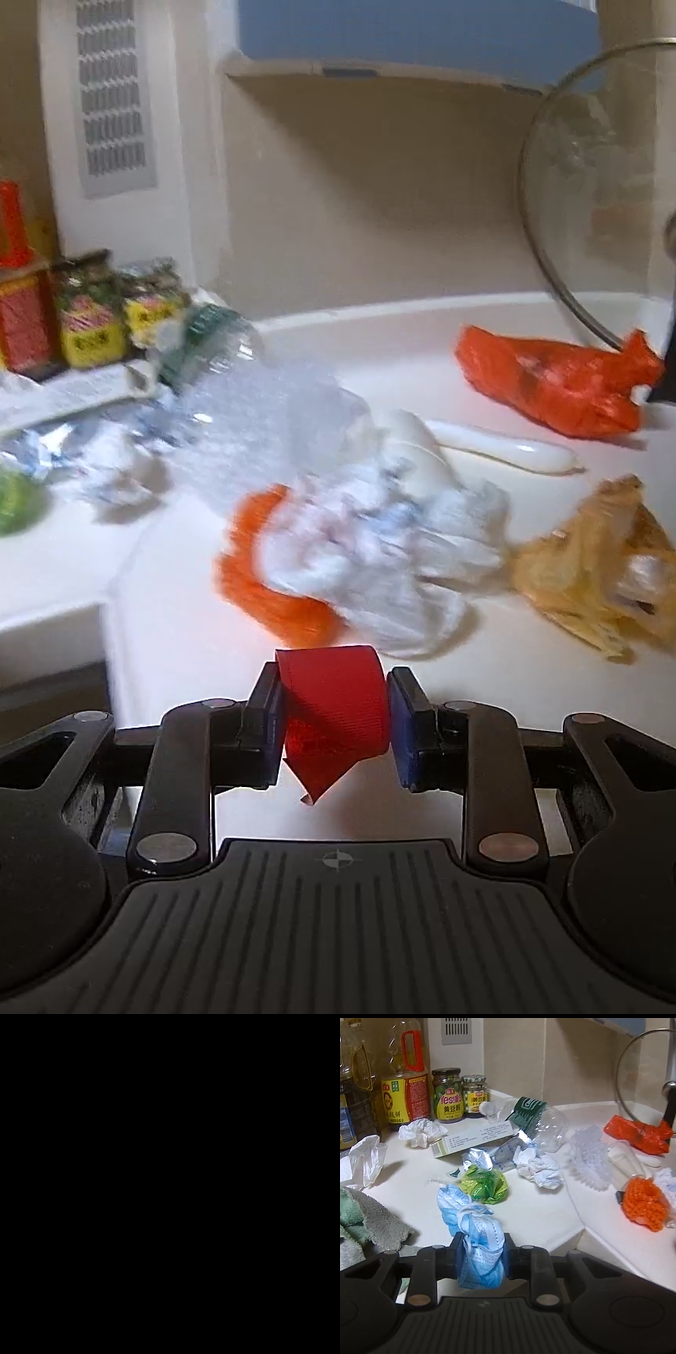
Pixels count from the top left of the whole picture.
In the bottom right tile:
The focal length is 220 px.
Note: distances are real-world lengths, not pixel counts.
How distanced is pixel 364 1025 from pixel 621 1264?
2.070 feet

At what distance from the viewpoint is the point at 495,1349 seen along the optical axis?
0.042 metres

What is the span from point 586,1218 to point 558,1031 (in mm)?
334

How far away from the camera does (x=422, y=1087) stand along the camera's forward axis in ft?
1.324

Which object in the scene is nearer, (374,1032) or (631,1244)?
(631,1244)

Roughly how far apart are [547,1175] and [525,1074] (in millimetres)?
253

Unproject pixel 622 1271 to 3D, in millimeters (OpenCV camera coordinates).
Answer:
(48, 35, 77)

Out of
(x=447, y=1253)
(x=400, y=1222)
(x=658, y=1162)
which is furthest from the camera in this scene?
(x=658, y=1162)

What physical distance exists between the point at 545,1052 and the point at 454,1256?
0.378m

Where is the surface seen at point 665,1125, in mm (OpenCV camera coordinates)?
(363, -134, 393)

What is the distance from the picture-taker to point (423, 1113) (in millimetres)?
437

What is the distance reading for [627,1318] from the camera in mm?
48

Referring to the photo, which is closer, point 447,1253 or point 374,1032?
point 447,1253

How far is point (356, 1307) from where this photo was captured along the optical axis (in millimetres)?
46

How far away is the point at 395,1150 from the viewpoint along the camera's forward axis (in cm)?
36.3

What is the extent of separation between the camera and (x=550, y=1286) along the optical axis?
0.232 ft

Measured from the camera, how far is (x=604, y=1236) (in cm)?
22.7

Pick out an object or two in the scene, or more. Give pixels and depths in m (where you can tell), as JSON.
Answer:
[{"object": "green wrapper", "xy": [485, 1186], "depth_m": 0.247}, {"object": "crumpled blue face mask", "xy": [473, 1221], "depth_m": 0.143}, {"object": "orange net", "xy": [643, 1204]}, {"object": "white counter", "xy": [407, 1179], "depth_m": 0.292}]
